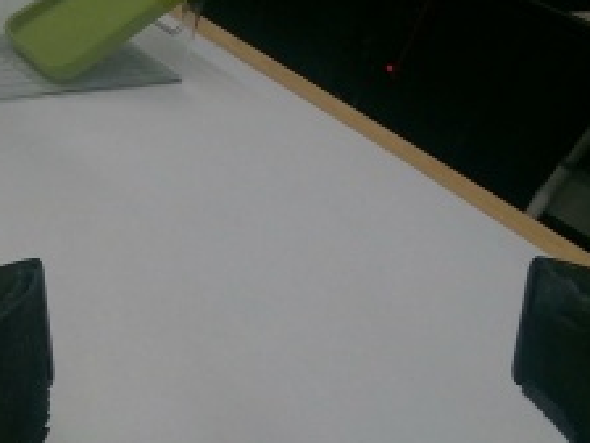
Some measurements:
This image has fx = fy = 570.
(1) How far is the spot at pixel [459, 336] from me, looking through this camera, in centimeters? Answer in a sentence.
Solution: Looking through the camera, the spot at pixel [459, 336] is about 31cm away.
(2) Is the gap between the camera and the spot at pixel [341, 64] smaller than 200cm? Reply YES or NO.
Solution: YES
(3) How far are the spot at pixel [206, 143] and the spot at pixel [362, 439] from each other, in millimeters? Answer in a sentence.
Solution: As the crow flies, the spot at pixel [206, 143] to the spot at pixel [362, 439] is 225mm.
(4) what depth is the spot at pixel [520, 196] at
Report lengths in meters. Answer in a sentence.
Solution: Seen from the camera, the spot at pixel [520, 196] lies at a depth of 1.66m.
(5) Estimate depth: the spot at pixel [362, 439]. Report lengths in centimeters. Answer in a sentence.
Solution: The distance from the camera to the spot at pixel [362, 439] is 23cm.
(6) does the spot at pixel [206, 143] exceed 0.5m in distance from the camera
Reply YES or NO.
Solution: NO
